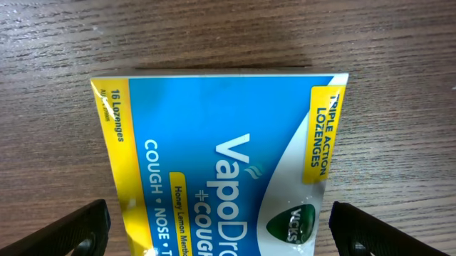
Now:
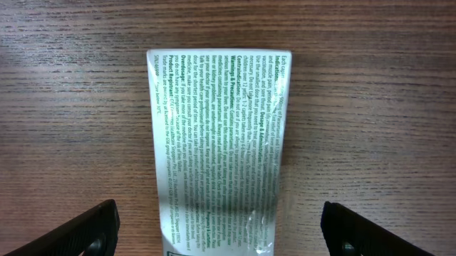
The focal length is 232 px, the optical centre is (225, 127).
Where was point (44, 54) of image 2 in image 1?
out of view
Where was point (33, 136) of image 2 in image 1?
out of view
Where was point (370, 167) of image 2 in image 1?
out of view
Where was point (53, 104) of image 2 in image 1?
out of view
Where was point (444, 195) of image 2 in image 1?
out of view
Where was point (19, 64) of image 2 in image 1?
out of view
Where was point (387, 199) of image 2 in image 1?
out of view
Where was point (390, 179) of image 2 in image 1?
out of view
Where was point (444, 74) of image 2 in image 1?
out of view
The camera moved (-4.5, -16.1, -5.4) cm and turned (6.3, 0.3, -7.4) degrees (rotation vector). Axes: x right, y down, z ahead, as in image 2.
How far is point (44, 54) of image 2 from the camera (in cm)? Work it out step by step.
In image 1: out of view, so can't triangulate
Estimated depth ≈ 10.9 cm
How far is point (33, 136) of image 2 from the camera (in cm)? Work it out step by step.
In image 1: out of view, so can't triangulate
Estimated depth ≈ 12.1 cm
